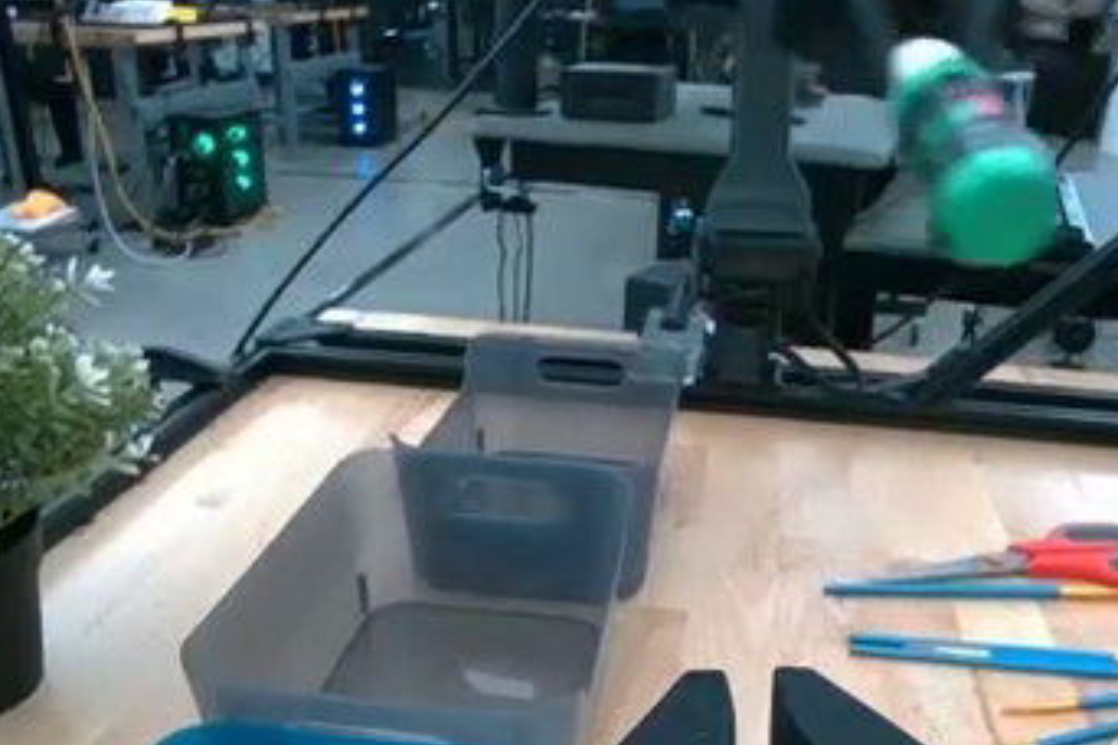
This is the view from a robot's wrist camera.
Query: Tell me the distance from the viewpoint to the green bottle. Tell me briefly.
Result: Its depth is about 30.0 cm.
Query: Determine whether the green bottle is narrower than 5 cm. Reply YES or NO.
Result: YES
